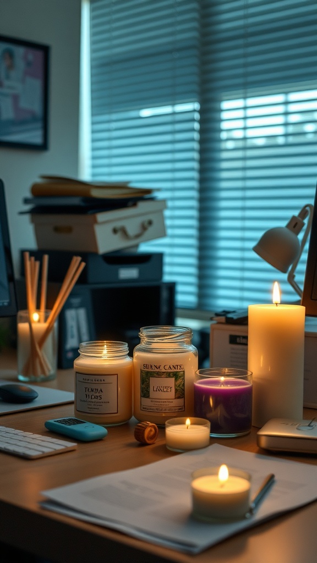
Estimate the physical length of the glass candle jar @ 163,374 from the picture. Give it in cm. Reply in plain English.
Lengthwise, the glass candle jar @ 163,374 comes in at around 15 cm.
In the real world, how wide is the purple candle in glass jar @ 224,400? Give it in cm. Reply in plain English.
The real-world width of the purple candle in glass jar @ 224,400 is close to 9 cm.
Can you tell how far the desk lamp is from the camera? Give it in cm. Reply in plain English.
From where the picture was taken, the desk lamp is about 168 cm away.
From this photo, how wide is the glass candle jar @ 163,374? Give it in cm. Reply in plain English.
Measured across, the glass candle jar @ 163,374 comes to 9 cm.
